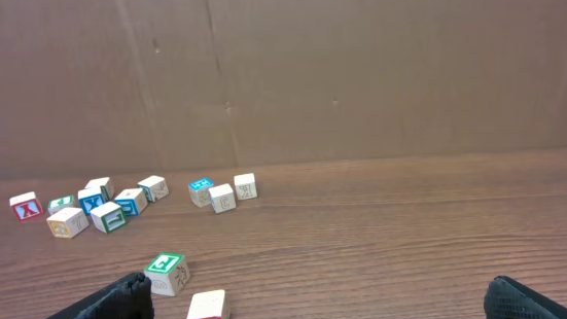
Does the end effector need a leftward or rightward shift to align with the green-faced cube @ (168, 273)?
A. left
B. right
A
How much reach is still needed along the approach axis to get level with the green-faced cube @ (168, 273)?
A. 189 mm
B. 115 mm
A
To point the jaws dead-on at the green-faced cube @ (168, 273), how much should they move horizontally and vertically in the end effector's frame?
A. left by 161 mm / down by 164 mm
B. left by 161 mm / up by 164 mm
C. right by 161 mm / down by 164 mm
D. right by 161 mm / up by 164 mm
A
